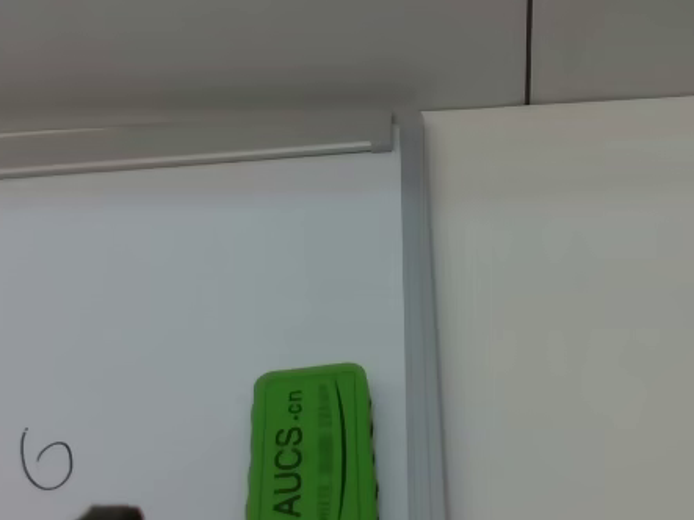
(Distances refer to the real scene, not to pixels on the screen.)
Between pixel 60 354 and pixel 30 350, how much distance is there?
19 millimetres

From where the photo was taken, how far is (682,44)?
0.622 m

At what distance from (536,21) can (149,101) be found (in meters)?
0.268

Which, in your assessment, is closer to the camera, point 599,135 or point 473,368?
point 473,368

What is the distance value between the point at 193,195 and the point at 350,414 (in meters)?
0.239

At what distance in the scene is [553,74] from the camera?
64.3 cm

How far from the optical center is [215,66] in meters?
0.649

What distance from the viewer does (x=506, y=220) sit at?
1.904ft

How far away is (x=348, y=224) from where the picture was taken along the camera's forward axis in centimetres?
59.2

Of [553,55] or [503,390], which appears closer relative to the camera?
[503,390]

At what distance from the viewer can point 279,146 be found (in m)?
0.646

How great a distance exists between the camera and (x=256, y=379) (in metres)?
0.507

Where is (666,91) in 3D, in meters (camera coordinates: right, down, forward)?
(0.219, -0.115, 0.647)

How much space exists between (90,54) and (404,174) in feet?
0.733

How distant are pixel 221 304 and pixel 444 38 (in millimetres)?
231

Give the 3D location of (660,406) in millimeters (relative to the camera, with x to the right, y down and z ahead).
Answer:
(156, 73, 462)

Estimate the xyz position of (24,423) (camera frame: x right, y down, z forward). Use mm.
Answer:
(-169, 87, 508)

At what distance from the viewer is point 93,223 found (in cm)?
62.6

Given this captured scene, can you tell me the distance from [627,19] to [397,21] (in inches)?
5.84

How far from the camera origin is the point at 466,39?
0.627 meters
